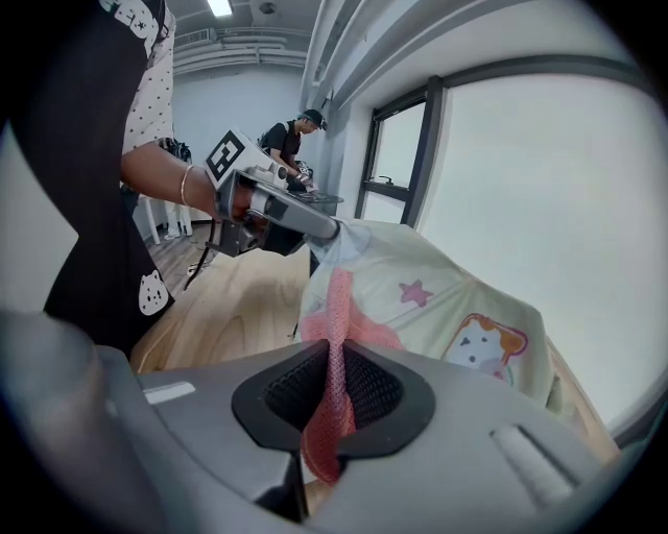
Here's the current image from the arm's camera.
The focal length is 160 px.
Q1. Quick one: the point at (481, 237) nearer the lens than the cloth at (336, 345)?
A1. no

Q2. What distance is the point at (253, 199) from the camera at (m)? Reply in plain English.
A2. Along the camera's viewing axis, the point at (253, 199) is 0.161 metres out.

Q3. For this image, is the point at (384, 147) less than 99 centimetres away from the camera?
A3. no

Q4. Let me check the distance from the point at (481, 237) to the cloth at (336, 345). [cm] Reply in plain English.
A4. A straight line from the point at (481, 237) to the cloth at (336, 345) would be 92.8 centimetres long.

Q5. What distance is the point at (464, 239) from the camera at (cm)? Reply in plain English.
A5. The distance between the lens and the point at (464, 239) is 72.8 centimetres.

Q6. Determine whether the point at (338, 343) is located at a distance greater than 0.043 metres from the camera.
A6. yes

